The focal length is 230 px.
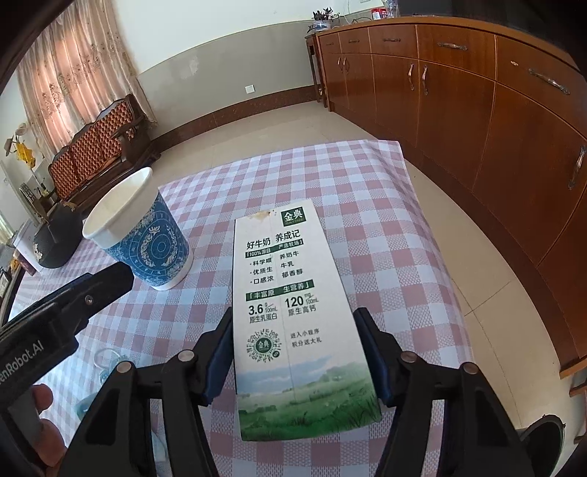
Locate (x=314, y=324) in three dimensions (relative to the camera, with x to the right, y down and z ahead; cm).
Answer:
(0.8, 2.9, 8.9)

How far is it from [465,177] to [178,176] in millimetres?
1746

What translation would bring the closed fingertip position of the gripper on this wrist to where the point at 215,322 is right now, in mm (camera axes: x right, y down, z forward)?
(-55, 10, 10)

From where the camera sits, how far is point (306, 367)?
77 mm

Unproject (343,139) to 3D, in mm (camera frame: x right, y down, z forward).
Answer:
(298, -707, 1268)

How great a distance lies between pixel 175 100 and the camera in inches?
65.32

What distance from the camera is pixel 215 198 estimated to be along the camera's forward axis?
0.775 feet

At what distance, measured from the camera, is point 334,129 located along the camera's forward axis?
139.9 cm

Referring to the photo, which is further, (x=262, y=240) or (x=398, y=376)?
(x=262, y=240)

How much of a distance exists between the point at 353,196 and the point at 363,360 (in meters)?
0.15

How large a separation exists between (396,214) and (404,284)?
64 millimetres

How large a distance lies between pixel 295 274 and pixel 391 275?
0.07m

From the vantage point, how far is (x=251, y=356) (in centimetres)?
8.3

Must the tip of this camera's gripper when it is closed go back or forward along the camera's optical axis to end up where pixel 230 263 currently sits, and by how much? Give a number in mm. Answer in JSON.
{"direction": "forward", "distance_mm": 40}

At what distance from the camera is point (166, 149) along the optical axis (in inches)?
79.83

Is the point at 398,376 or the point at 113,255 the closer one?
the point at 398,376

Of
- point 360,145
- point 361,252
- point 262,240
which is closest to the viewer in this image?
point 262,240

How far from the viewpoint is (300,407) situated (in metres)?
0.07

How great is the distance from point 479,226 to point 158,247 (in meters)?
0.96

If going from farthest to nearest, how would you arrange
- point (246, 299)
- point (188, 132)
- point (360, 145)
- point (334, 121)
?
point (188, 132)
point (334, 121)
point (360, 145)
point (246, 299)

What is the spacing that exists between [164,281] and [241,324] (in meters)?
0.10

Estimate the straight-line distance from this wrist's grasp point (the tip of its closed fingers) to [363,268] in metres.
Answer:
0.05

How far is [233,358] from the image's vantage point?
8.9cm

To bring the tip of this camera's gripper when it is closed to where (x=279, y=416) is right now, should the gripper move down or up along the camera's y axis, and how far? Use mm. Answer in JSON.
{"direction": "down", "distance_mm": 22}

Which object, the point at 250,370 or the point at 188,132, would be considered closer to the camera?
the point at 250,370

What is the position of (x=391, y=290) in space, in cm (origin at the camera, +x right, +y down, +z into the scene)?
(5.8, 2.3, 12.8)

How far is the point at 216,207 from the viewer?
0.733 feet
